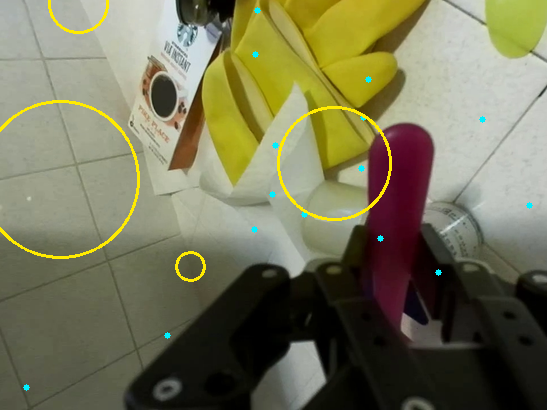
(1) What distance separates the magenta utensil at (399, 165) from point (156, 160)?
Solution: 41.2cm
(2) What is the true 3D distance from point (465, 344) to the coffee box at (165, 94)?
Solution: 40.3cm
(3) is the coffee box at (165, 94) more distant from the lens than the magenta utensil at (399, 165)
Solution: yes
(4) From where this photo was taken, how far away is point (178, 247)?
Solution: 53.8cm
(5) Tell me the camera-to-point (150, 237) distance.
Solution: 51.4cm
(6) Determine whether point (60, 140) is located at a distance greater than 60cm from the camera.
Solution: no
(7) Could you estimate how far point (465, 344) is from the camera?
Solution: 9.4cm
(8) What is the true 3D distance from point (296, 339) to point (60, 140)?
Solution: 41.3cm
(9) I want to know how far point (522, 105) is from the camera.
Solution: 22.9cm
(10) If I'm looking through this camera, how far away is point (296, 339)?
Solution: 12.2cm
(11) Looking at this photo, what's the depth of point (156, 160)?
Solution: 50.2cm
